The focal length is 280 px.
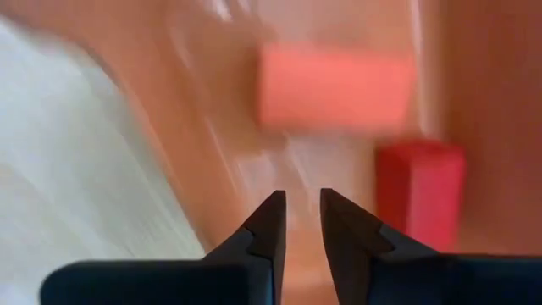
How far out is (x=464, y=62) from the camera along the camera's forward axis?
0.123 metres

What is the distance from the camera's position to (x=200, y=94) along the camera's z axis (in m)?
0.123

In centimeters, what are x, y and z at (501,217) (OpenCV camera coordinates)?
(10.9, 3.0, 13.0)

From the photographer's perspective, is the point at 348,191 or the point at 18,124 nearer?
the point at 18,124

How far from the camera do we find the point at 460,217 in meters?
0.148

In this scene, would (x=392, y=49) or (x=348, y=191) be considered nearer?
(x=392, y=49)

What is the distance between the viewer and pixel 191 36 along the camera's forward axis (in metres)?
0.114

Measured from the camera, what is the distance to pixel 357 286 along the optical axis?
0.062 metres

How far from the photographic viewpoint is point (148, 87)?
11.9 centimetres

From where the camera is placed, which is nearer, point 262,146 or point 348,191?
point 262,146

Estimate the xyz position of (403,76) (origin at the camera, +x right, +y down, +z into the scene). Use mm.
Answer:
(57, -33, 119)

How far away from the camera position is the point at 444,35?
4.98 inches

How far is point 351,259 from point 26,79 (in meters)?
0.136

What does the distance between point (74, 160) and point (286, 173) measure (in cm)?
10.0

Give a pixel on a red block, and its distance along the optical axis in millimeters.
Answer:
(419, 199), 135 millimeters

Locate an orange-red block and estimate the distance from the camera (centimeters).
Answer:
[334,85], 11.1 centimeters

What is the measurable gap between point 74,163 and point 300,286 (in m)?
0.139

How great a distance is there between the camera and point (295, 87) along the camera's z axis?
0.357 ft

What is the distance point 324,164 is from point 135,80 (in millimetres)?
99
